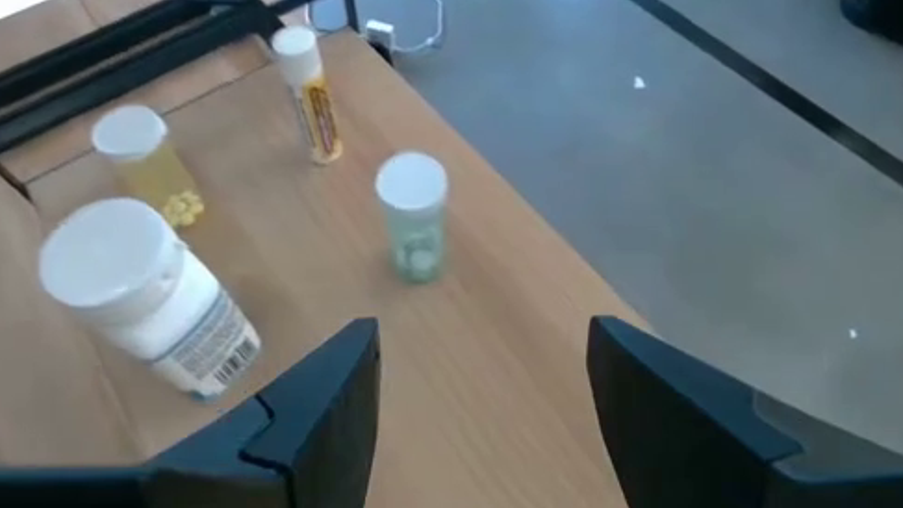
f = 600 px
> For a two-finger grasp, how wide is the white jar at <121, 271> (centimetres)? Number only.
3.8
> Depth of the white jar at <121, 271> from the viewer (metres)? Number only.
0.181
